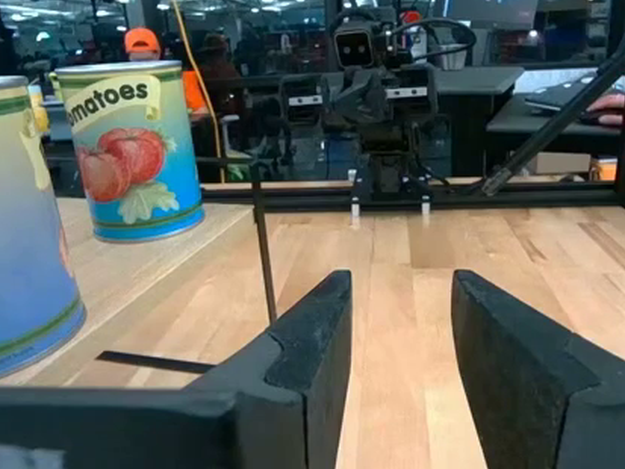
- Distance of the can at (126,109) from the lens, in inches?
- 10.2 in
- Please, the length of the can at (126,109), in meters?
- 0.097 m
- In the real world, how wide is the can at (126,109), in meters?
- 0.062 m
